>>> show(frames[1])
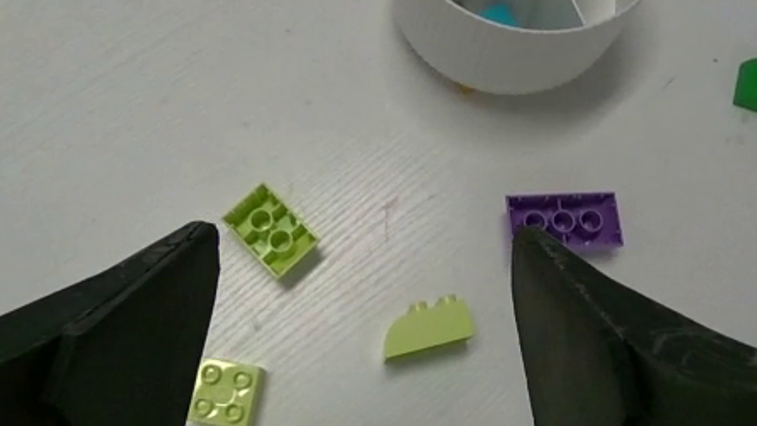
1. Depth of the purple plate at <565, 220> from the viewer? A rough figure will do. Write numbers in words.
Thirty-eight centimetres.
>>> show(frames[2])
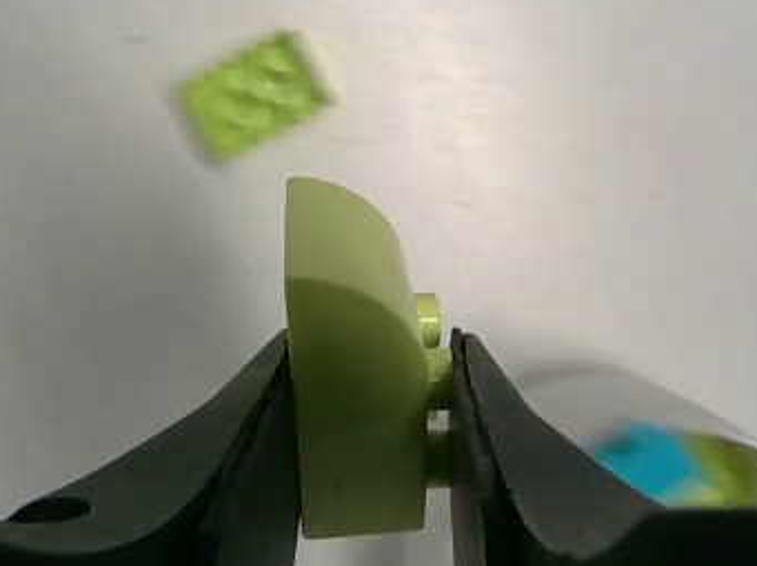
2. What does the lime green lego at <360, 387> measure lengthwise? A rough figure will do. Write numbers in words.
Five centimetres.
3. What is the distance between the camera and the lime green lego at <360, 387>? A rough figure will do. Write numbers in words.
Thirteen centimetres.
